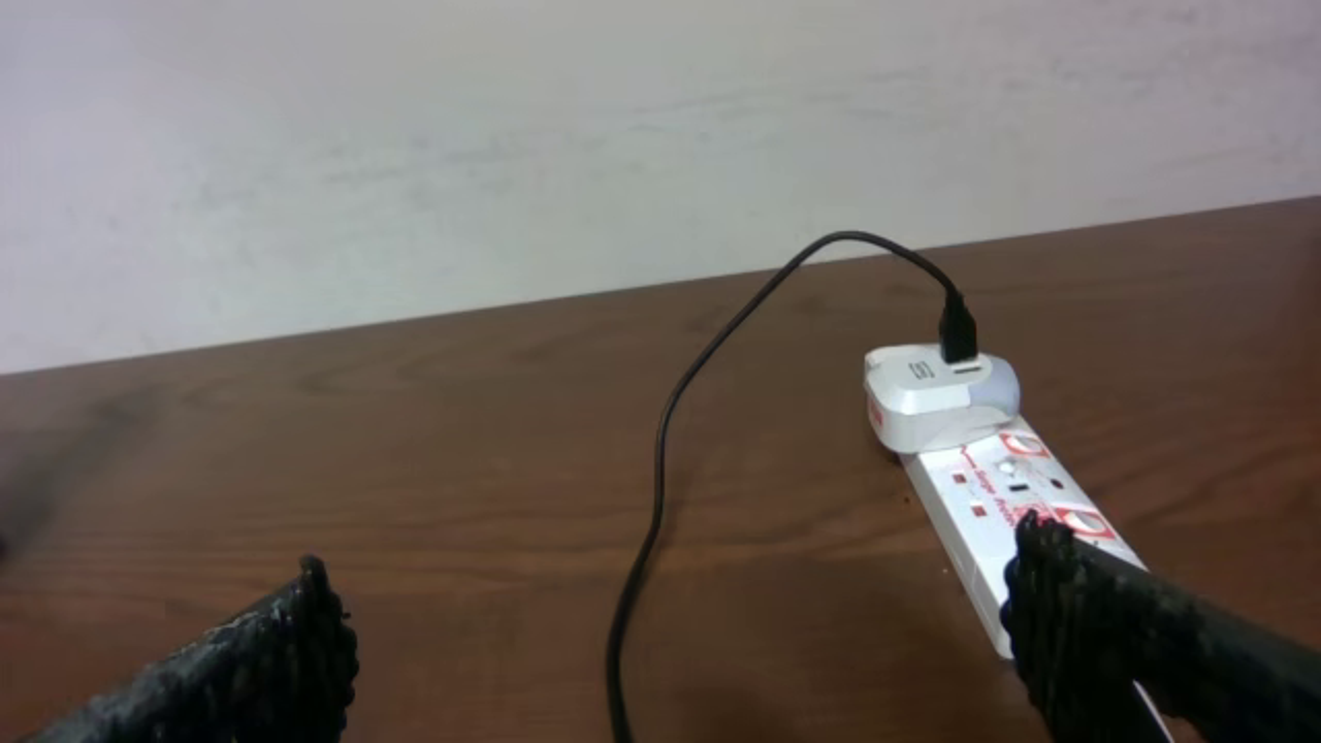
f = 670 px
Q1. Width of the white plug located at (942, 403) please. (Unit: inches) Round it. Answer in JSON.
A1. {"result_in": 2}

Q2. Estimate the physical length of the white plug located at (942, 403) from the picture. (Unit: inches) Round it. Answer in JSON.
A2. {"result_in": 3}

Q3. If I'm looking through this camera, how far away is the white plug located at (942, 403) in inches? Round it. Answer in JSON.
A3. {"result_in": 13}

